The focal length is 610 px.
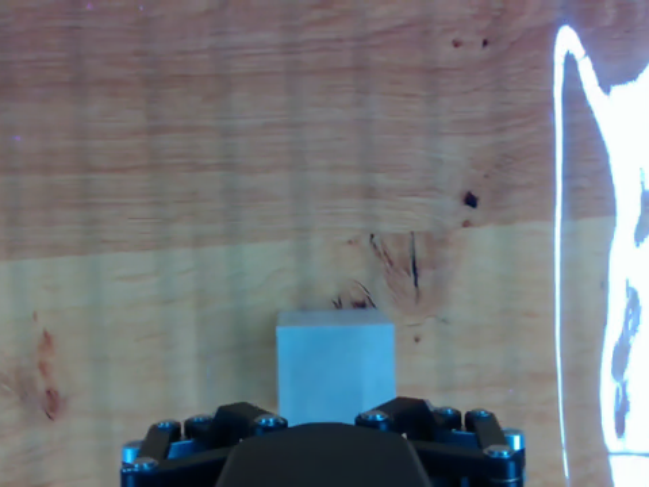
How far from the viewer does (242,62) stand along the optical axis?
352 millimetres

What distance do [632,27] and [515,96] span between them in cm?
8.2

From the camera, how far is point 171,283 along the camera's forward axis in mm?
352

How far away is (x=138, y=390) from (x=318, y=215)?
0.474 feet

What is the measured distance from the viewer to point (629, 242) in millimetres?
369

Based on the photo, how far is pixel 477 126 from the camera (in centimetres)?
36.2

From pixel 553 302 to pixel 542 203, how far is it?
2.35 inches

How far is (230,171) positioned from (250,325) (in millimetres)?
90

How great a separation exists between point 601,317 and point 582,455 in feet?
0.28

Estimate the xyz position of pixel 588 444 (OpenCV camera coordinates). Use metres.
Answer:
(0.161, 0.122, 0.371)

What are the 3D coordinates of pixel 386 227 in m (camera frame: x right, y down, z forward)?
(0.036, -0.009, 0.360)

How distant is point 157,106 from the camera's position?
1.144ft

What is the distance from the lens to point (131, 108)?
0.35 m

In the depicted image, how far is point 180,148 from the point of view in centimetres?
35.0

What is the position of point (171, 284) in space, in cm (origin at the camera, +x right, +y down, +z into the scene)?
(-8.8, 2.4, 35.2)

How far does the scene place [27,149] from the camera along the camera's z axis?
13.55 inches

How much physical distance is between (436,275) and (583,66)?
15.1 centimetres

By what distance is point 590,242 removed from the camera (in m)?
0.37
